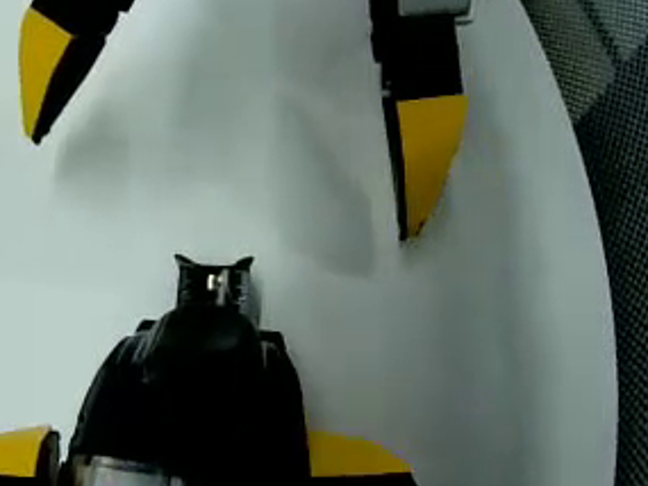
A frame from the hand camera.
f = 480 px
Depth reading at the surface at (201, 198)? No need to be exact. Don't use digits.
One hundred seventy-one millimetres.
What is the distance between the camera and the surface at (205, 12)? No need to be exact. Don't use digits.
Two hundred five millimetres.
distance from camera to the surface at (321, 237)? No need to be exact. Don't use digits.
One hundred seventy-four millimetres.
